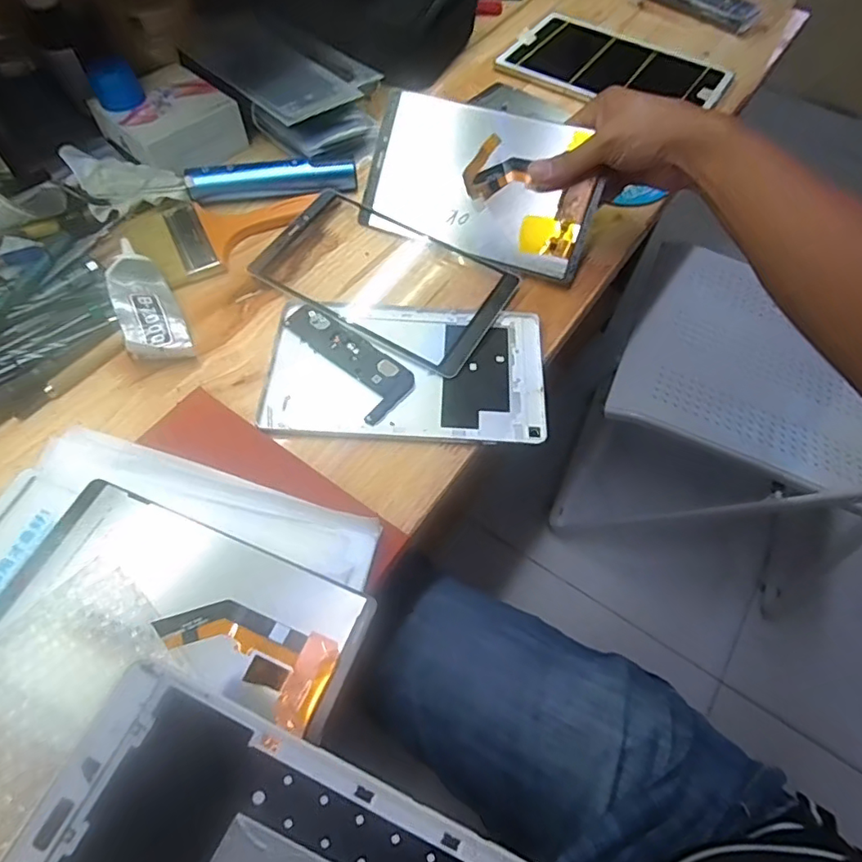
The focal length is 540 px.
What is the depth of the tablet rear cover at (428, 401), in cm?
42.2
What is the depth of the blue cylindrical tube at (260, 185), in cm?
49.9
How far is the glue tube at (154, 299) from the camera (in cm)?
42.5
